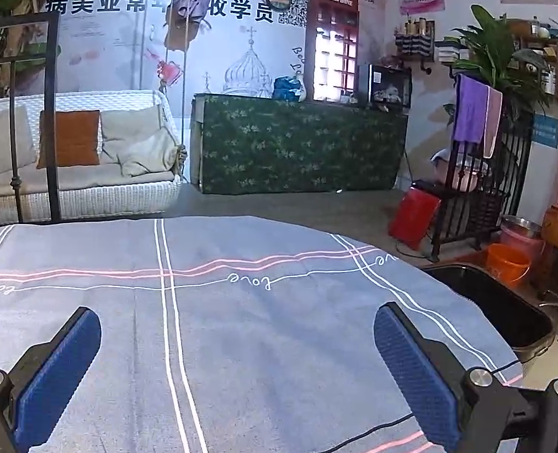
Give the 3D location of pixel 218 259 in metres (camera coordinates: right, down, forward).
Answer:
(-0.089, 0.049, 0.494)

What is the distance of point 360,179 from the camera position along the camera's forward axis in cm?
287.0

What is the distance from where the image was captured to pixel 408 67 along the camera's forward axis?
2.835 metres

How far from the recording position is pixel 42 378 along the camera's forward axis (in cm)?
6.2

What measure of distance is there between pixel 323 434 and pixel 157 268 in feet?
1.049

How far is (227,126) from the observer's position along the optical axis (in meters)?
2.281

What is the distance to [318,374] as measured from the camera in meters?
0.298

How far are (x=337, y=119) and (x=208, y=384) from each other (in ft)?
8.537

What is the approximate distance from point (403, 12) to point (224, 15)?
174.9cm

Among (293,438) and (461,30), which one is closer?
(293,438)

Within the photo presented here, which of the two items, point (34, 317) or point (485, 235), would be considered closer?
point (34, 317)

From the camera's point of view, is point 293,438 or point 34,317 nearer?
point 293,438

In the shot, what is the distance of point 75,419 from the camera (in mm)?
201

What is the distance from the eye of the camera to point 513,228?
5.771ft

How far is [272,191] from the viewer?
8.419 feet

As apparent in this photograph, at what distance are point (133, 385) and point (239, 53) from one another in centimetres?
274.8

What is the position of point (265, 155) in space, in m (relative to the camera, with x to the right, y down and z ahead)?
(-0.097, -0.518, 2.456)

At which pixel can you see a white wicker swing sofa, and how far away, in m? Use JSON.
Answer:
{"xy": [71, 174], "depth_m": 1.398}
